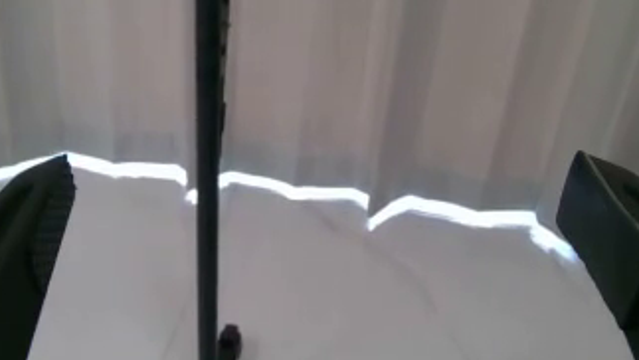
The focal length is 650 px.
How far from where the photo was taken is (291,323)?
3.626 ft

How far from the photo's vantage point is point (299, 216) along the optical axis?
1368 mm

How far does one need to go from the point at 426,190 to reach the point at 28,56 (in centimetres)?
91.8

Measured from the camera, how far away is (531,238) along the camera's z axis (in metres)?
1.40

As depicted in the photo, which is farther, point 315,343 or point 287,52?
point 287,52

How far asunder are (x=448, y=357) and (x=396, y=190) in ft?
1.50

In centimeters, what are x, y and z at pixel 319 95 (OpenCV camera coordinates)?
(-0.2, -17.7, 137.2)

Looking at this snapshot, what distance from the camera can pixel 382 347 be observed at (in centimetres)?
108.2

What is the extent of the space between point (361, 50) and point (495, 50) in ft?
0.86

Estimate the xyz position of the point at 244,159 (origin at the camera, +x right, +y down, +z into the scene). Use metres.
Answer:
(-0.175, -0.047, 1.478)

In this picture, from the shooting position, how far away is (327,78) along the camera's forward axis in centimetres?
134.8

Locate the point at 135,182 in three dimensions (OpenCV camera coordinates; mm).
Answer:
(-404, 7, 1386)

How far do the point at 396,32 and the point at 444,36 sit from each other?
0.10 metres

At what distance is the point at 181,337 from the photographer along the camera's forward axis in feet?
3.42

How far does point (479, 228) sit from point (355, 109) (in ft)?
1.21

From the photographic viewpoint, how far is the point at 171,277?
1164mm

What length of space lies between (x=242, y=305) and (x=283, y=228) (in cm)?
24.6

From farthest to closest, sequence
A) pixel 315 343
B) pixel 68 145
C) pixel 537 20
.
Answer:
pixel 68 145 → pixel 537 20 → pixel 315 343

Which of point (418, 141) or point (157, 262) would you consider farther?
point (418, 141)

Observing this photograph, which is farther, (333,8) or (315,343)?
(333,8)

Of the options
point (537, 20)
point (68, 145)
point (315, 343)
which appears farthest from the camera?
point (68, 145)

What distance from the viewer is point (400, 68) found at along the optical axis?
1.31 meters

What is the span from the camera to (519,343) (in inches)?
44.62
